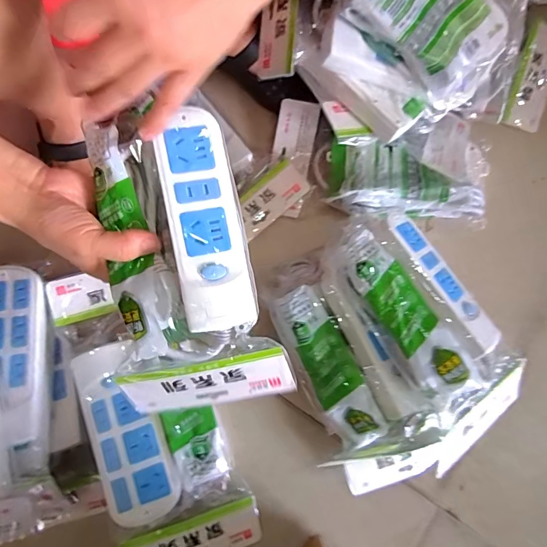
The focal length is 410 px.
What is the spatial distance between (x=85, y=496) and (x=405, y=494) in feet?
1.26

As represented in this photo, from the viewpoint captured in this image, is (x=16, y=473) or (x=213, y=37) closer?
(x=213, y=37)

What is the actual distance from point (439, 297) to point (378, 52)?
27.5 centimetres

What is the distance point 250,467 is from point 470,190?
440mm

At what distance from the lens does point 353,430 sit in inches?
16.34

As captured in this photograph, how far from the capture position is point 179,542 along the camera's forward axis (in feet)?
1.51

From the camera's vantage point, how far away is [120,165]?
310 millimetres

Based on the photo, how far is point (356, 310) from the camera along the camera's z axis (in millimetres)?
418

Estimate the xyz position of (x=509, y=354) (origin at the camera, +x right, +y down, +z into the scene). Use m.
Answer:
(0.252, 0.087, 0.432)

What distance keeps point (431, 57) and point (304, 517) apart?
53.6cm

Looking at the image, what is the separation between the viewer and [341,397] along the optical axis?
41.2 cm

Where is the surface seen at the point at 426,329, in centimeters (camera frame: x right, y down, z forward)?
(14.7, 5.4, 38.7)

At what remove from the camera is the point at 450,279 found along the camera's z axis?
432 millimetres

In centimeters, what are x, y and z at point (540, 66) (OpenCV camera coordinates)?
(37.7, -29.2, 57.2)

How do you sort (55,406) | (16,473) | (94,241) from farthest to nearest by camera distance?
(55,406), (16,473), (94,241)

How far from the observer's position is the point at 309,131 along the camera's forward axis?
553mm

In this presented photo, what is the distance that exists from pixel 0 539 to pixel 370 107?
577mm

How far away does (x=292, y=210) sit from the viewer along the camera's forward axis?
1.794 ft

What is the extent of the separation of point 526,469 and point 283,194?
0.45 meters

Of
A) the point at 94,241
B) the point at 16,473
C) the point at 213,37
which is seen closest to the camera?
the point at 213,37

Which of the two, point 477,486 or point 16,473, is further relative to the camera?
point 477,486

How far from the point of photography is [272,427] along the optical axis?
50.9 cm
